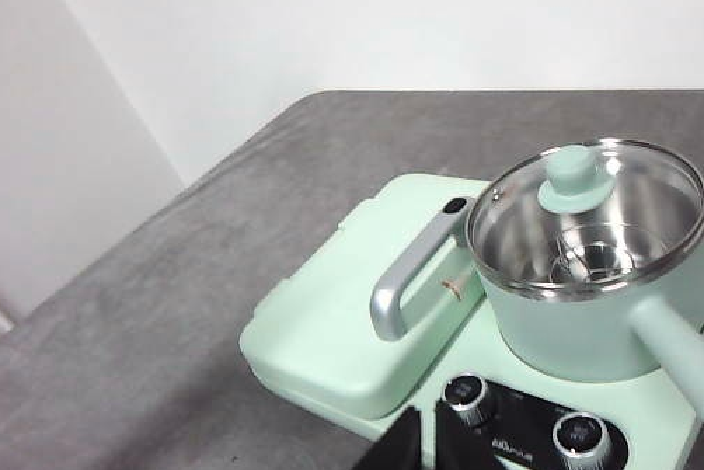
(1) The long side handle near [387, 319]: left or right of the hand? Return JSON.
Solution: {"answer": "left"}
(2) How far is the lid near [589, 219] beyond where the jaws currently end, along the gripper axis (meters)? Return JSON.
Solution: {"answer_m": 0.308}
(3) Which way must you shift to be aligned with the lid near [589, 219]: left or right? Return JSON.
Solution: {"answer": "right"}
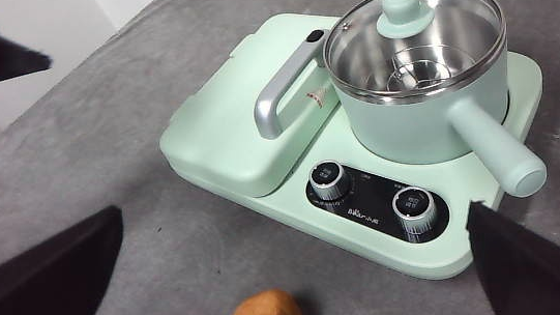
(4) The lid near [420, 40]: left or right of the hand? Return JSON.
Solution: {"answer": "right"}
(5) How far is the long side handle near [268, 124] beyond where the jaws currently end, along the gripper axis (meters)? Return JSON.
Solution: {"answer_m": 0.314}
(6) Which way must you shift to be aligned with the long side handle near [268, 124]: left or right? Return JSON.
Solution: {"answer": "left"}
